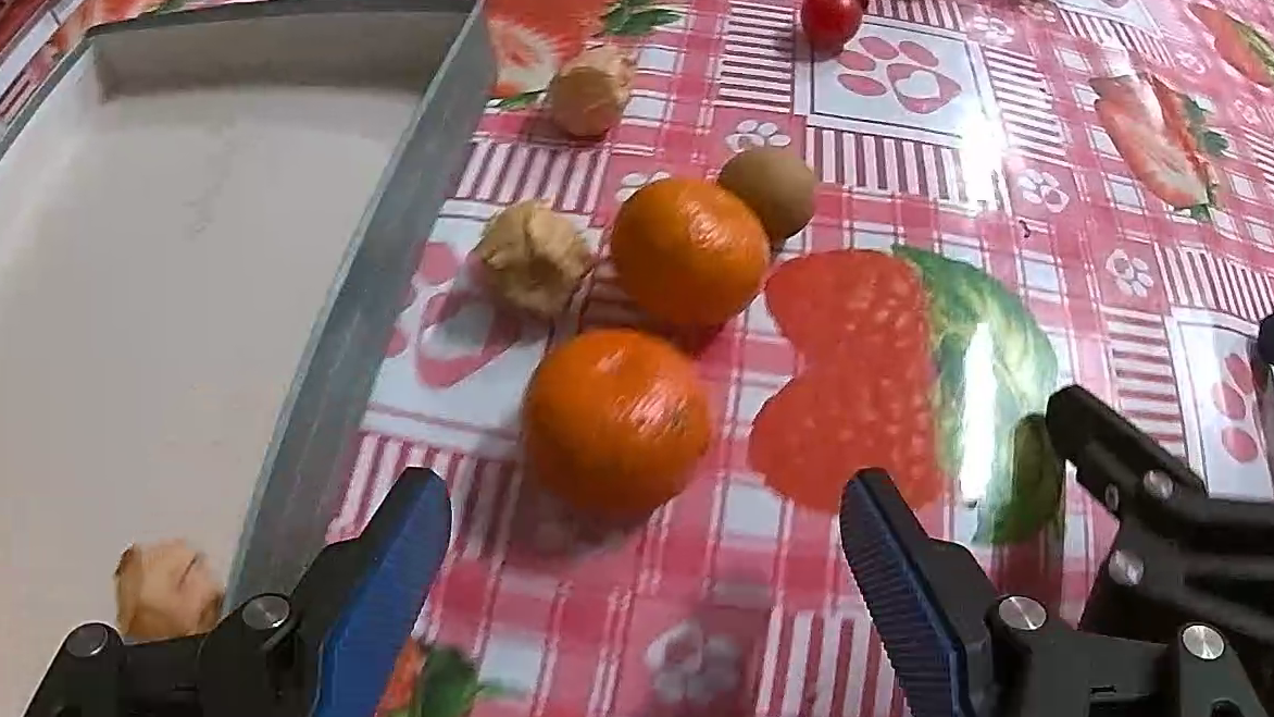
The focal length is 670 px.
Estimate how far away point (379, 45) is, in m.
0.21
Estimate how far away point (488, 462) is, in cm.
15.1
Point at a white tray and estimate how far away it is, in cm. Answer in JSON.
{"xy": [146, 330], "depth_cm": 16.7}
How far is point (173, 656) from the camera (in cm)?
6.3
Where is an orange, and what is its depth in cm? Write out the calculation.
Location: (616, 413)
Endpoints: (568, 503), (661, 340)
Span in the image = sqrt((661 - 568)**2 + (503 - 340)**2) = 188 px
True span ~ 3.8 cm
Depth = focal length * true span / span in the image = 670 * 3.8 / 188 = 13.5 cm
